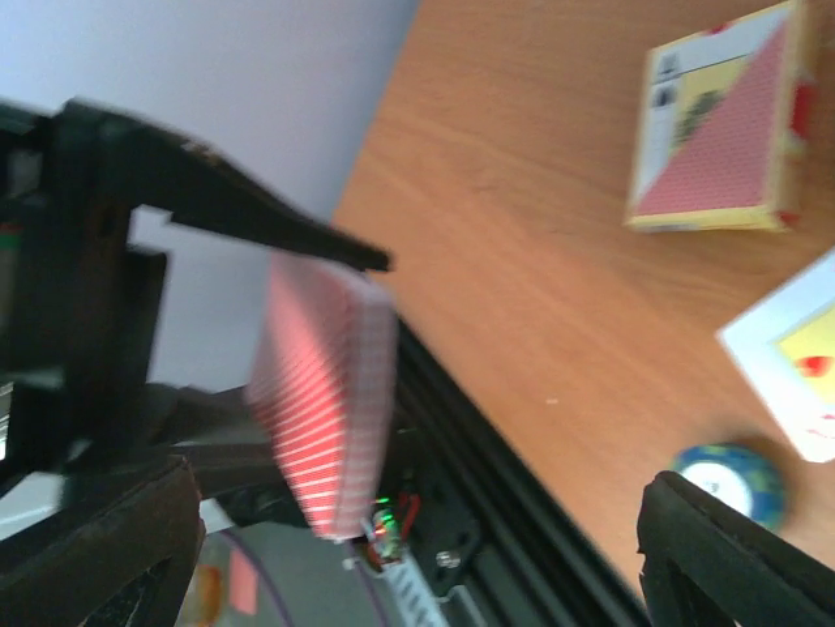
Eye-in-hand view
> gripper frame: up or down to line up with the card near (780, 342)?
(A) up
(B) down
B
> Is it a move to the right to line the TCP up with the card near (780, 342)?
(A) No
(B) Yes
B
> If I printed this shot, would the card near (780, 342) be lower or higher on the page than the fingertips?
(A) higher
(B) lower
A
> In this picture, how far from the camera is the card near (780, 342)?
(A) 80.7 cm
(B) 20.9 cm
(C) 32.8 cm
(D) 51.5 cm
B
